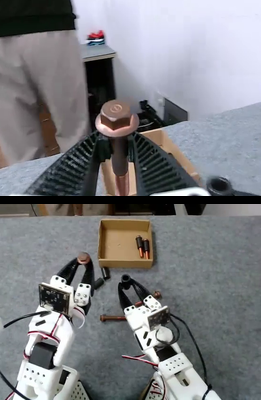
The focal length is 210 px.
Depth-wise, which is further back, the copper bolt seen at (115, 143) or pixel (226, 125)?
1. pixel (226, 125) 2. the copper bolt seen at (115, 143)
Answer: 1
Which of pixel (197, 83) and pixel (62, 167) is at the greater distance from the camera?
1. pixel (197, 83) 2. pixel (62, 167)
Answer: 1
Find the depth of pixel (169, 4).
1. 556 millimetres 2. 118 millimetres 3. 1207 millimetres 4. 256 millimetres
Answer: 3
